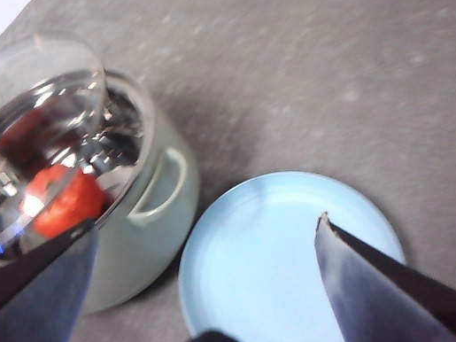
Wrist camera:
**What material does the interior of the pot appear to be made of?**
The interior of the pot appears to be made of shiny metal.

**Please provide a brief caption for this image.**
Pot and plate on a grey surface

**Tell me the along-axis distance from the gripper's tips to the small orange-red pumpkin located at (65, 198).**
approx. 23.0 centimeters

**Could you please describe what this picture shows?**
The picture shows a light blue plate on a grey surface beside a pale green pot with a red object inside and a transparent lid tilted over it, with dark gripper fingers visible at the lower edges.

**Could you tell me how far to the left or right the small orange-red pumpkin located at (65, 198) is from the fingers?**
left 13.6 centimeters

